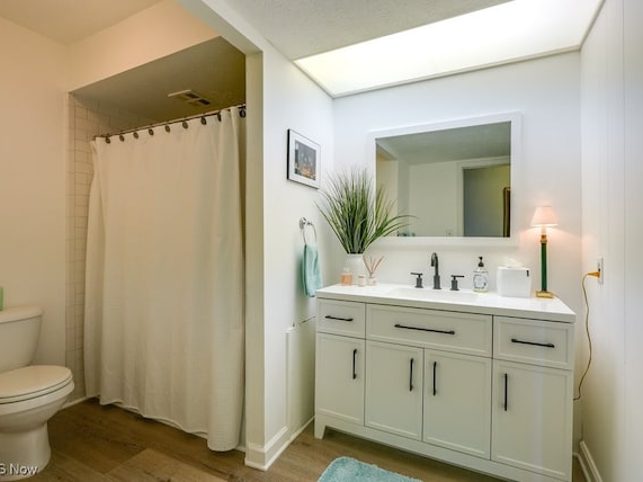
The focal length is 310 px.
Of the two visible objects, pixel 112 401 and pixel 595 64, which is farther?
pixel 112 401

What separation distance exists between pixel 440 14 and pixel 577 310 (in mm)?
1715

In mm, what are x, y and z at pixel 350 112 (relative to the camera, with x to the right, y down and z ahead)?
(224, -964, 2329)

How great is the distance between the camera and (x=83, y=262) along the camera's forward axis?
2445 mm

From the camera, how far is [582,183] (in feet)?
5.47

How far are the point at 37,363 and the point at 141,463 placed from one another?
1127mm

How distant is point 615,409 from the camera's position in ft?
4.05

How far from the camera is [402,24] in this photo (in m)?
1.54

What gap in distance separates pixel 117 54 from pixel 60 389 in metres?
2.00

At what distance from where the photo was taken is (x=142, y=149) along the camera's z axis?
2.15 meters

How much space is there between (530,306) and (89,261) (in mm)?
2834

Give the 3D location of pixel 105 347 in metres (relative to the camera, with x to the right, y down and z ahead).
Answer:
(-1.50, 0.74, 2.26)

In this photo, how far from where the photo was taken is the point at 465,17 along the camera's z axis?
5.18 ft

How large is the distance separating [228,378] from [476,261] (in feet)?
5.41

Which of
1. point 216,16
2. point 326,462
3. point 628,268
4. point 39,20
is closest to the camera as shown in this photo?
point 628,268

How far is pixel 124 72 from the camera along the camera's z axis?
2029 millimetres

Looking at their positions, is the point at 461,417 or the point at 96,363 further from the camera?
the point at 96,363

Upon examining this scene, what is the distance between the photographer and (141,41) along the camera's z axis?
76.8 inches

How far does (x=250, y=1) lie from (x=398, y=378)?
198 centimetres

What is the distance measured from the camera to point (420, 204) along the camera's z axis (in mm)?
2124

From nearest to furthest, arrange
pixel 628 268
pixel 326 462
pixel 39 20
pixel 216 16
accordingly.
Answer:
pixel 628 268, pixel 216 16, pixel 326 462, pixel 39 20

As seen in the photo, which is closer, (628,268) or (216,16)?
(628,268)

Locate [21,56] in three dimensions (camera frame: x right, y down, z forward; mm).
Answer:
(-1938, -1196, 2127)
